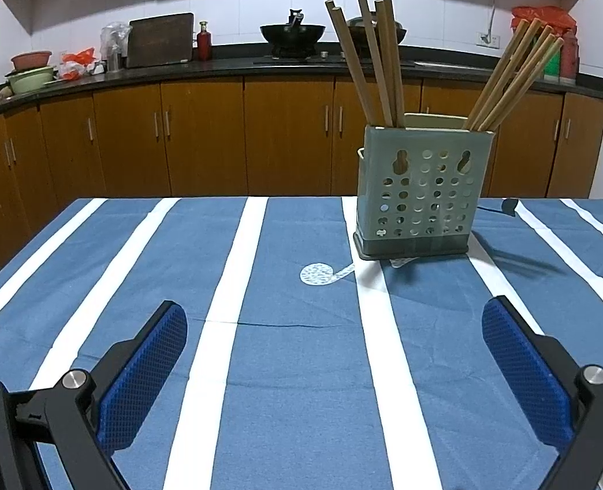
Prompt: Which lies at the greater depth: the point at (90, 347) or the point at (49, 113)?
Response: the point at (49, 113)

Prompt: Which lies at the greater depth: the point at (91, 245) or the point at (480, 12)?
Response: the point at (480, 12)

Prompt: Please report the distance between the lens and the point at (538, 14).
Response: 1.47 metres

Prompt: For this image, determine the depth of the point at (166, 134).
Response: 1.51 metres

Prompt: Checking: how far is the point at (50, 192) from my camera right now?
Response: 1.64 metres

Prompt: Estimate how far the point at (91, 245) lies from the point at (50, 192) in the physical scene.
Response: 1.71 metres

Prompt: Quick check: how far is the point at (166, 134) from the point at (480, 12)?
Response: 1.95 metres

